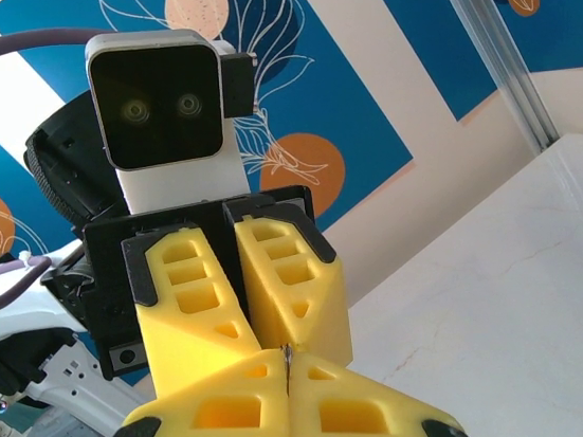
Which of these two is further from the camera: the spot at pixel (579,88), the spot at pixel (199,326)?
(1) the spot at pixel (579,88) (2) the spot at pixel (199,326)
(1) the spot at pixel (579,88)
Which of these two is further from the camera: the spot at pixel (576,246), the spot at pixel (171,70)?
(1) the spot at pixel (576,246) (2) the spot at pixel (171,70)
(1) the spot at pixel (576,246)
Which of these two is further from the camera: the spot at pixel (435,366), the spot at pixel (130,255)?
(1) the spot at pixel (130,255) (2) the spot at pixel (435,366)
(2) the spot at pixel (435,366)
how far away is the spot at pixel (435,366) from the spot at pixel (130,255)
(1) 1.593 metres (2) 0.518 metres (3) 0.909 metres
(2) 0.518 metres
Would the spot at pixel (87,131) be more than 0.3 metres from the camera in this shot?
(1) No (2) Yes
(1) No
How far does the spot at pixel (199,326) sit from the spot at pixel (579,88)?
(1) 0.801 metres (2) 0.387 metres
(1) 0.801 metres
